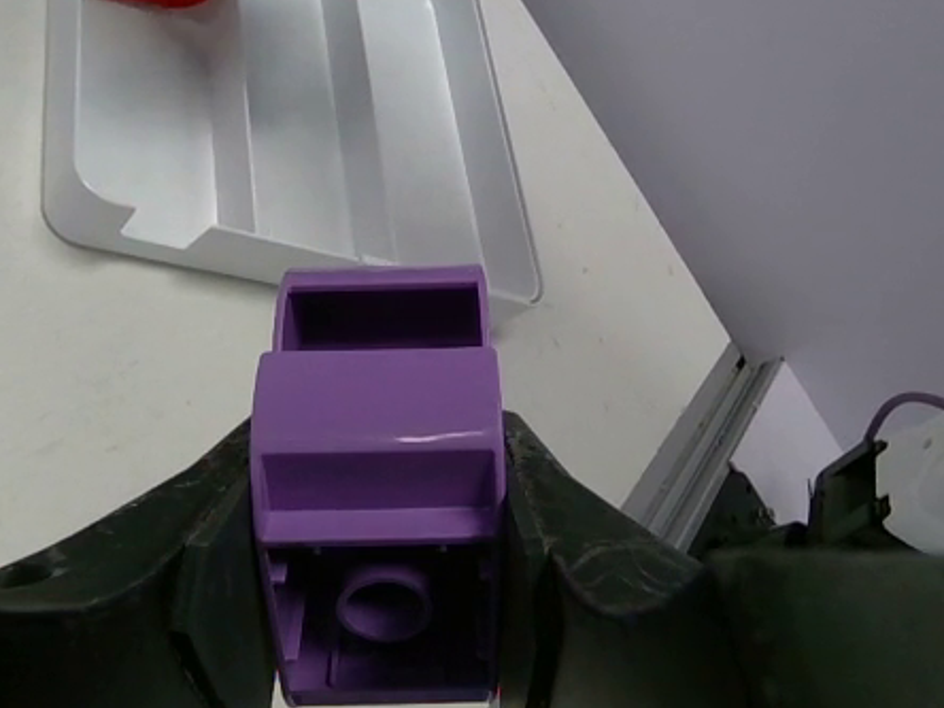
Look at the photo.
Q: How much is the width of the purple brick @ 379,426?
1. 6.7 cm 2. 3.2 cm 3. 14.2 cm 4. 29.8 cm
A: 2
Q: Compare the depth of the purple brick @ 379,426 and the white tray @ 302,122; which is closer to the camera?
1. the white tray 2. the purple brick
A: 2
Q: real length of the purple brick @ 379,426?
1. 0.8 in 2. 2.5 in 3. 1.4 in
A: 2
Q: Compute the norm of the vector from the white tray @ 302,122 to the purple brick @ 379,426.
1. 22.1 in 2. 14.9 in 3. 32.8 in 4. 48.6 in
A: 2
